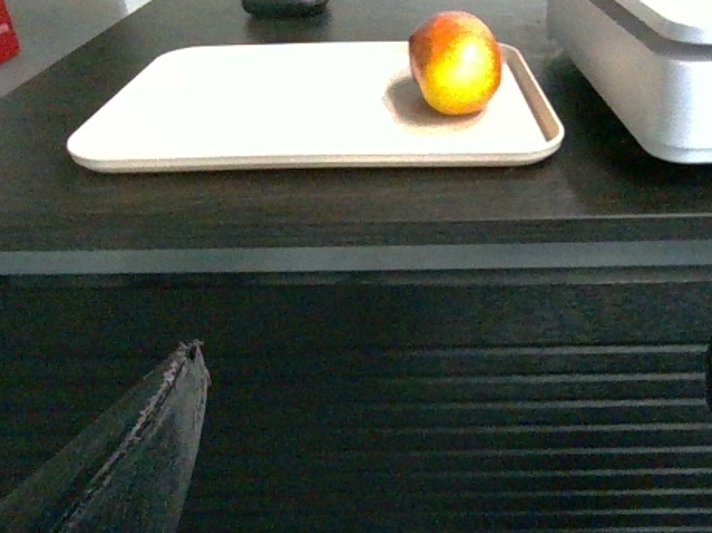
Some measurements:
> So if I just push forward from here, do I pass within 4 cm of the mango located at (456, 64)?
No.
> Along the approach vector, what's the offset from the TCP to the mango located at (456, 64) (centimeters)? Round it.
32
